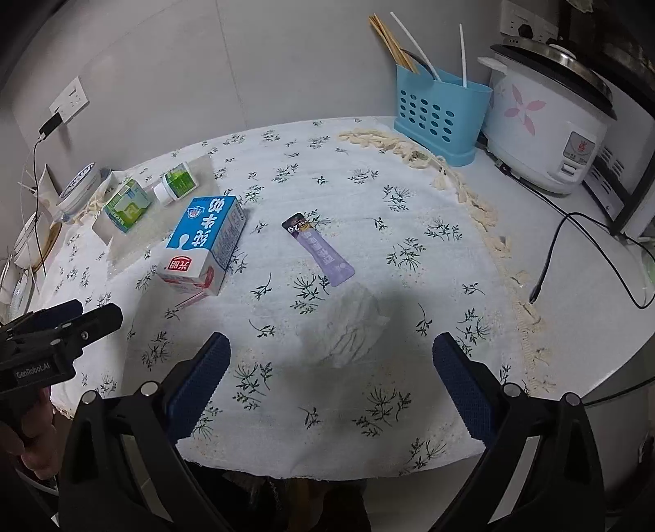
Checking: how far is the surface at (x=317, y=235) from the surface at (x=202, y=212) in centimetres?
The distance is about 13.5 cm.

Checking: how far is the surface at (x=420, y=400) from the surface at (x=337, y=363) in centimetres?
The distance is about 7.6 cm.

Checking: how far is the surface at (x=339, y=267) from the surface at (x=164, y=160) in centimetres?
The distance is about 48.8 cm.

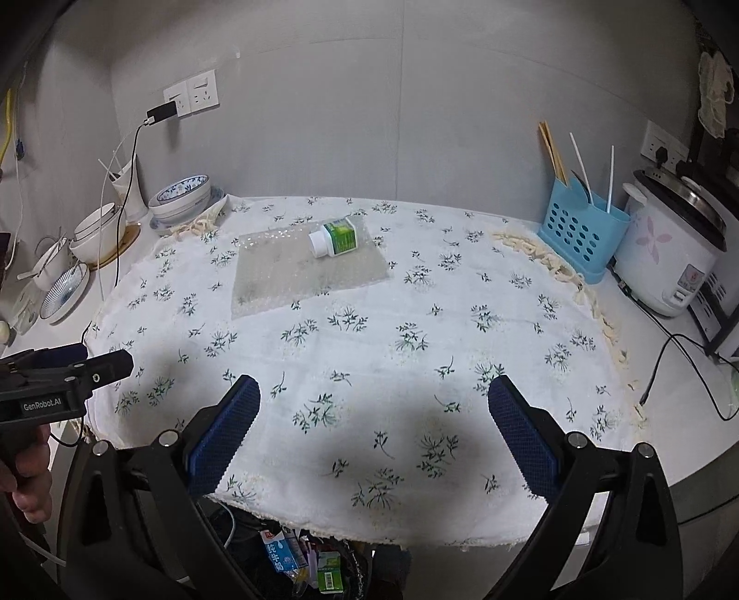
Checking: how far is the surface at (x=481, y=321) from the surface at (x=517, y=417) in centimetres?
The distance is about 26.5 cm.

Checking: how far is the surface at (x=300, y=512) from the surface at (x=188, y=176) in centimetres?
The distance is about 74.2 cm.

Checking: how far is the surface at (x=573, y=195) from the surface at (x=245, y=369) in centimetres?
The distance is about 54.6 cm.

